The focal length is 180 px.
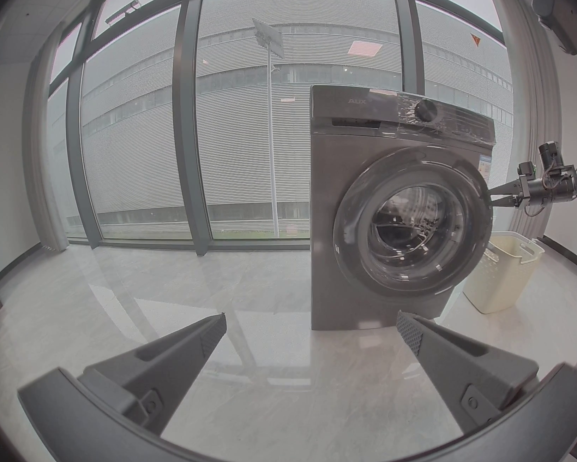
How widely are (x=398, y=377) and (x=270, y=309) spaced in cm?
59.7

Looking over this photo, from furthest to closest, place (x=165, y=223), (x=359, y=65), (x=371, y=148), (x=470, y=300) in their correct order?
(x=165, y=223), (x=359, y=65), (x=470, y=300), (x=371, y=148)

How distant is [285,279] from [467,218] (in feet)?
2.970

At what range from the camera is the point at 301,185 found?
3.988 feet

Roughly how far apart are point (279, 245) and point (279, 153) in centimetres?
64.0

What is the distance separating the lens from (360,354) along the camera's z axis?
57.2cm

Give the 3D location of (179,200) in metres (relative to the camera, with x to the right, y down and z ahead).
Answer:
(-0.852, -0.228, 1.310)

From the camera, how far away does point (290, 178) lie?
1198mm

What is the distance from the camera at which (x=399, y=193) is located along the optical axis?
464 millimetres

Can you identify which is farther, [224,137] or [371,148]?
[224,137]

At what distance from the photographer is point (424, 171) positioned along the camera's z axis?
400mm

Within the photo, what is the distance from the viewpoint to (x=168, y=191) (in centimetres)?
128.4

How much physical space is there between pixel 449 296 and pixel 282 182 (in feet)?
3.713

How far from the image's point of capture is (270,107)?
3.321ft

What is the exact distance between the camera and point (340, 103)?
0.352 meters

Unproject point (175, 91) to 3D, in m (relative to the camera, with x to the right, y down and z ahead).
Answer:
(-0.715, -0.834, 0.853)

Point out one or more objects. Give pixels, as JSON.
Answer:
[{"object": "cream laundry basket", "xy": [502, 270]}]

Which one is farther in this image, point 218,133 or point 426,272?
point 218,133
